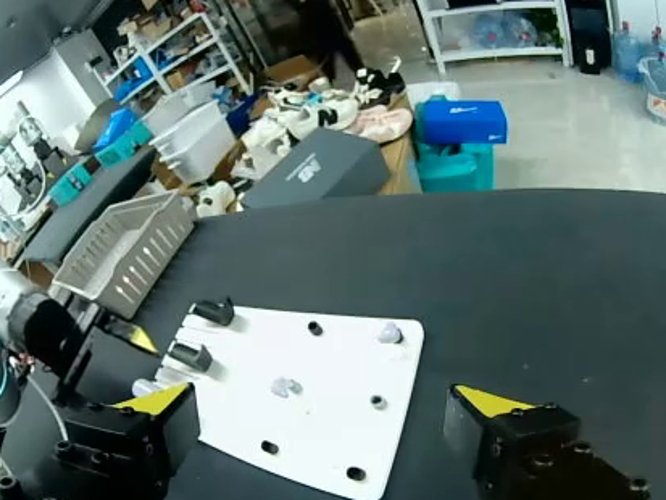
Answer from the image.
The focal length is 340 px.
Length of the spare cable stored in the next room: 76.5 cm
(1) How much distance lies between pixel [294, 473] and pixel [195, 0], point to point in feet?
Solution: Pixel [294, 473] and pixel [195, 0] are 12.3 feet apart.
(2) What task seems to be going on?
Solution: Handling small objects on a board
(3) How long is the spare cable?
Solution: The spare cable is 76.5 cm long.
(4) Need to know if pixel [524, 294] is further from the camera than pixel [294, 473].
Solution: yes
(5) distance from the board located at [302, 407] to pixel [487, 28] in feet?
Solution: The straight-line distance between the board located at [302, 407] and pixel [487, 28] is 10.3 feet.
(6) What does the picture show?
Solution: Black gripper parts with yellow markings are at a dark table holding a white board with small objects on it, with shoes, boxes and shelves in the background.
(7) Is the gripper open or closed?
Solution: The gripper looks open.
